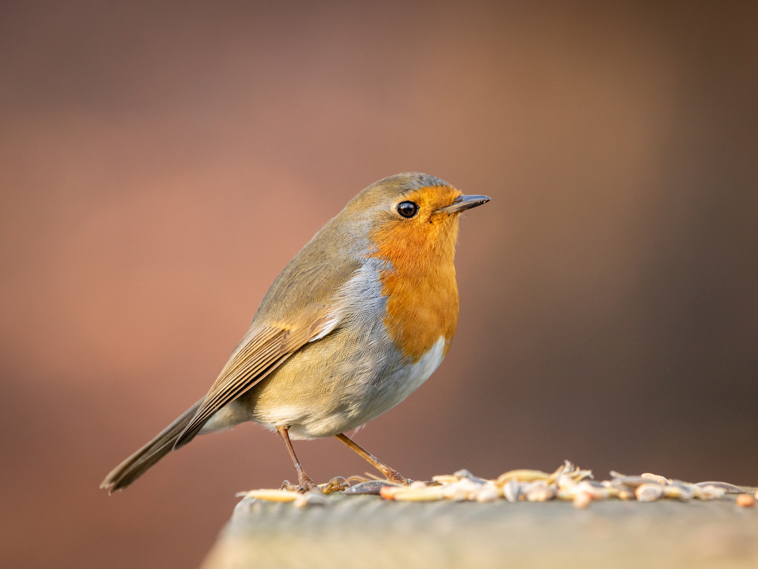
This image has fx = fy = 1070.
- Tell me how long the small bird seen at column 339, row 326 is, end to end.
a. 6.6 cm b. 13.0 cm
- b. 13.0 cm
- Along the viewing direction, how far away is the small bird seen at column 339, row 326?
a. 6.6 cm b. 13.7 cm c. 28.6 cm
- c. 28.6 cm
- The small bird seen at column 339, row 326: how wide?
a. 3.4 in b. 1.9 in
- b. 1.9 in
